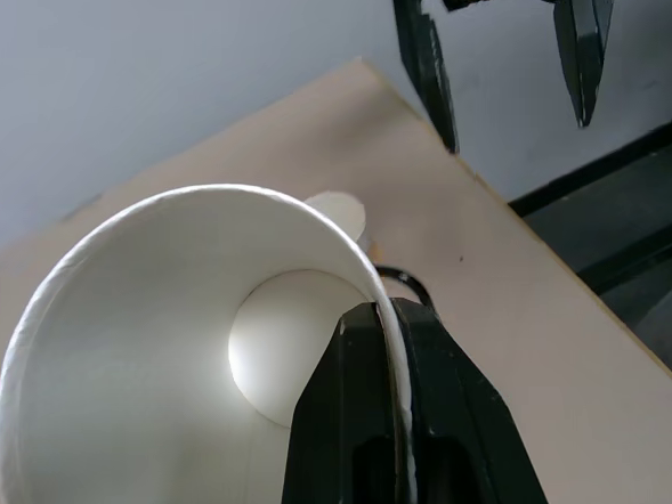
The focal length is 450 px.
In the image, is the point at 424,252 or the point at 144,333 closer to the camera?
the point at 144,333

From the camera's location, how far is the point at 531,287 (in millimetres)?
328

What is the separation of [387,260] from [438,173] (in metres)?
0.10

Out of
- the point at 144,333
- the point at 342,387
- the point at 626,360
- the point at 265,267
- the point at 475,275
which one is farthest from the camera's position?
the point at 475,275

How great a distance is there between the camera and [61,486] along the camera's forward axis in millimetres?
80

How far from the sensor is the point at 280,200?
0.238 ft

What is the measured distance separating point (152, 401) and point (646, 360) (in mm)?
291

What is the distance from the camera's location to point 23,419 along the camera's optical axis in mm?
78

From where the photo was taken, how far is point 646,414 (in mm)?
259

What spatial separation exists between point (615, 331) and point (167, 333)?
28.7cm

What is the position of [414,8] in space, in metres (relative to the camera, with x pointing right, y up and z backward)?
(0.028, 0.088, -0.164)

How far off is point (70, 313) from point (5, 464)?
0.090 feet

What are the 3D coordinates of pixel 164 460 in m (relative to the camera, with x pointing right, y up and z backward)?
(-0.042, -0.051, -0.107)

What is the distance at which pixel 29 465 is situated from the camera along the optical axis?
77mm

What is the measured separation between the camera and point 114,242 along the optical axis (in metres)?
0.08

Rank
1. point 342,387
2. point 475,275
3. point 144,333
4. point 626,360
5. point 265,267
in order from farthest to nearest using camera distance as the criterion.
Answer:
point 475,275 → point 626,360 → point 265,267 → point 144,333 → point 342,387

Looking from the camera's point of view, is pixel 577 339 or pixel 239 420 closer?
pixel 239 420

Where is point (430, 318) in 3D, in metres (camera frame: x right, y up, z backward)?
(0.016, -0.011, -0.076)

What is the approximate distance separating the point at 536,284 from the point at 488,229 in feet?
0.20

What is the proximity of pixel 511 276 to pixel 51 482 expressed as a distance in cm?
31.8

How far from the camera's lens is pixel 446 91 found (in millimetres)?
160

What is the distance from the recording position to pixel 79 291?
0.09 m

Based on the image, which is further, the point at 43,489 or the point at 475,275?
the point at 475,275
